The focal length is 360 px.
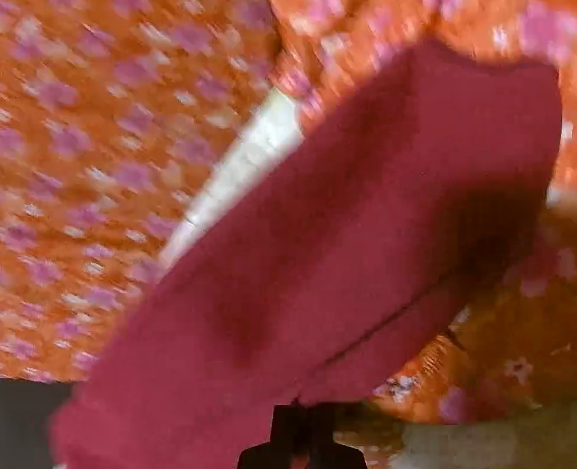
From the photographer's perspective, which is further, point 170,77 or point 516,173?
point 170,77

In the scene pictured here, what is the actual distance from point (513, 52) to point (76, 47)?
1.030 feet

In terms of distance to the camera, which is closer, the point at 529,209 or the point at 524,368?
the point at 524,368

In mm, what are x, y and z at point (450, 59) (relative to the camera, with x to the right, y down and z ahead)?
(73, -87, 146)

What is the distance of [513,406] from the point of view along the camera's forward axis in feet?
0.279

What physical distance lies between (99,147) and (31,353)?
0.835ft

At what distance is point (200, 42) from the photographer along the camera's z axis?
28.7 cm

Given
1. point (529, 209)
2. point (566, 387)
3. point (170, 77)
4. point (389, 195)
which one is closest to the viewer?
point (566, 387)

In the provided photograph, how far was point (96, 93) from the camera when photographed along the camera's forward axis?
0.276 m

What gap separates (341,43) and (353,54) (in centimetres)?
1.3

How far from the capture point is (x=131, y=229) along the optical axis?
1.113ft

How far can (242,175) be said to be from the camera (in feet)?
1.008

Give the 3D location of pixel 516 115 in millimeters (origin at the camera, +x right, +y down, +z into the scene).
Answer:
(88, -53, 119)

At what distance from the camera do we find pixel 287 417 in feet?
0.348

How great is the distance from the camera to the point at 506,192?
117 millimetres

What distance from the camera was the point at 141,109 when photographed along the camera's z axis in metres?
0.299

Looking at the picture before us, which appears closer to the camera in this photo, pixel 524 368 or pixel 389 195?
pixel 524 368

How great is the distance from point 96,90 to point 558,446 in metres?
0.373

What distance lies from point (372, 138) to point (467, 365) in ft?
0.328

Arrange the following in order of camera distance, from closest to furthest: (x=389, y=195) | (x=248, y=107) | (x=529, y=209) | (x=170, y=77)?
(x=529, y=209) < (x=389, y=195) < (x=170, y=77) < (x=248, y=107)

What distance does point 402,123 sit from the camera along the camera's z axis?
148 millimetres

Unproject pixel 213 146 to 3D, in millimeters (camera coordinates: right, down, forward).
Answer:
(-71, -87, 340)

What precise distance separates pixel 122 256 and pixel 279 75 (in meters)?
0.232
